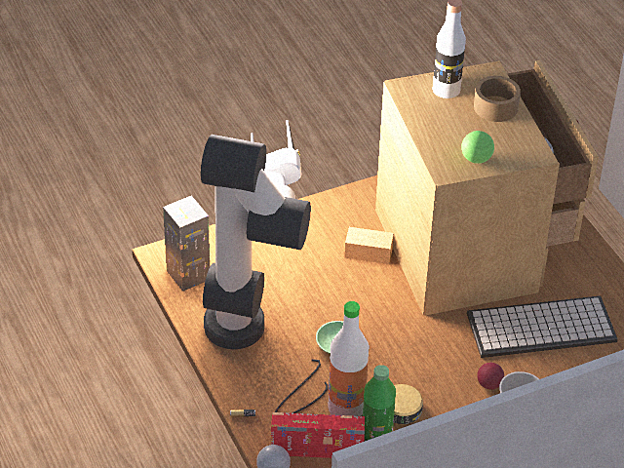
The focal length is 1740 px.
The box at 369,245 has a depth from the camera of 3.86 m.
The ball at 478,146 has a depth from the camera of 3.51 m.
Between the surface at 488,295 and the surface at 124,56, the one lying at greater depth is the surface at 124,56.
The distance separating the box at 369,245 and the keyboard at 541,327 is roughly 0.42 m.
